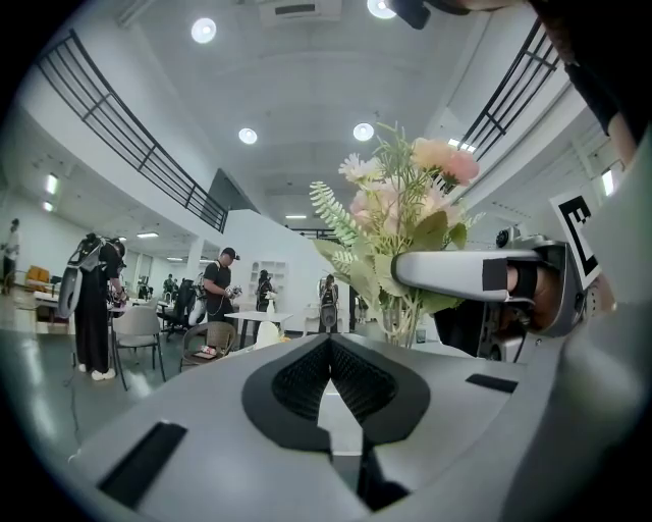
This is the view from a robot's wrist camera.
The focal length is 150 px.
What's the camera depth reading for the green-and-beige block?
I don't see a green-and-beige block.
Point to a bouquet, then give the depth in millimetres.
(x=398, y=229), 118 millimeters
Depth check: which is nearer the camera, the surface at (x=406, y=376) or the surface at (x=374, y=284)?
The surface at (x=406, y=376)
